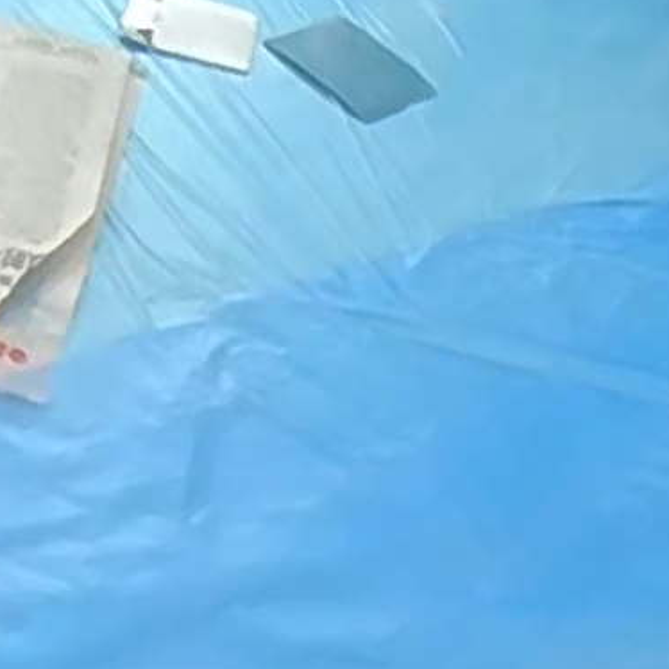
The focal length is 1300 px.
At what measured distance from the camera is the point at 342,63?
0.85 metres

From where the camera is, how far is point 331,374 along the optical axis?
67.1cm

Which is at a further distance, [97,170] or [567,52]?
[567,52]

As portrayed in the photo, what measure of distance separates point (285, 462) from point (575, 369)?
19.2 centimetres

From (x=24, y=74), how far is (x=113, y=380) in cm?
23.3

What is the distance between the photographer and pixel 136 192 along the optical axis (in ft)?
2.34

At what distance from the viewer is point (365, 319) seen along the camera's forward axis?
0.70 meters

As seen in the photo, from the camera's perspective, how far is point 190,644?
54.4cm

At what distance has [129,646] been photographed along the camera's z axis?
53.4cm

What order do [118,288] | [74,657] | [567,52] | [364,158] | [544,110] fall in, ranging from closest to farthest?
[74,657] < [118,288] < [364,158] < [544,110] < [567,52]

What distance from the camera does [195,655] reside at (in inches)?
21.32

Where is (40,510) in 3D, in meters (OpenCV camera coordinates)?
(-0.126, 0.075, 0.563)

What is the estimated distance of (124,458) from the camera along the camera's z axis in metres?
0.59

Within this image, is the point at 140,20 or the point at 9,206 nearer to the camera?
the point at 9,206

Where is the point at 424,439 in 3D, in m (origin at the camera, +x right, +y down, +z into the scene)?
(0.045, 0.051, 0.662)

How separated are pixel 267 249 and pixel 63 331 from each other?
0.418 feet

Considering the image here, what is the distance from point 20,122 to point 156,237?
109 mm

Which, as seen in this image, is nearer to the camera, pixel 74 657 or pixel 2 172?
pixel 74 657

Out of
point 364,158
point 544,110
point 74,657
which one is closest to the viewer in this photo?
point 74,657

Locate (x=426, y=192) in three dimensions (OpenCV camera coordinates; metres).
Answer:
(0.055, -0.086, 0.781)

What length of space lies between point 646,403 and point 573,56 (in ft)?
1.16

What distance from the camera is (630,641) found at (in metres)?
0.61

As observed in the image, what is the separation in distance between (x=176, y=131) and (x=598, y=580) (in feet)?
1.12
